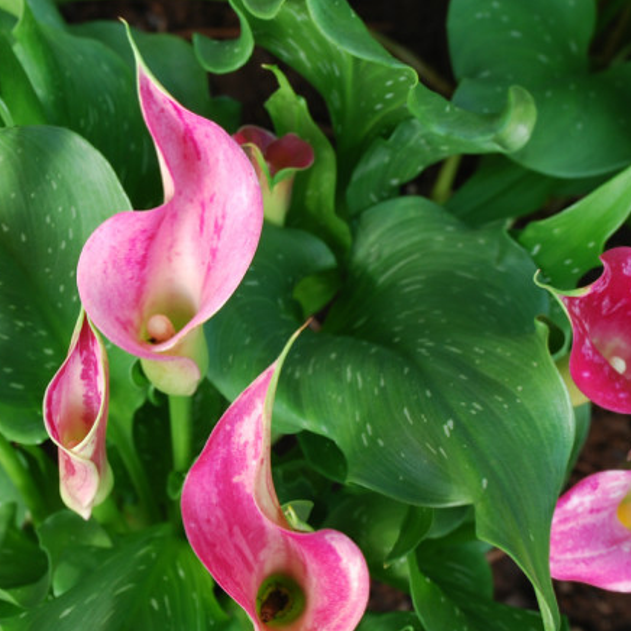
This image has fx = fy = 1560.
how far is the green leaf at x=420, y=371 from the flower petal funnel at x=174, y=245 in real life
(in meters) Roughly is fine. Return JSON. -> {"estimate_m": 0.08}
Say the depth of the flower petal funnel at x=174, y=245. (in meters) Roughly is fine. Return JSON. -> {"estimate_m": 0.38}
How far into the scene is the green leaf at x=420, y=371, counting from the camera, in meters? Roughly is fine. Return JSON. -> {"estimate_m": 0.42}
Camera distance of the surface at x=418, y=455, in meters? Roughly is fine. Return JSON. -> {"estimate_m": 0.41}
How far into the scene is the surface at x=599, y=329, counting from the camera, in meters? Roughly is fine. Return JSON. -> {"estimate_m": 0.43}
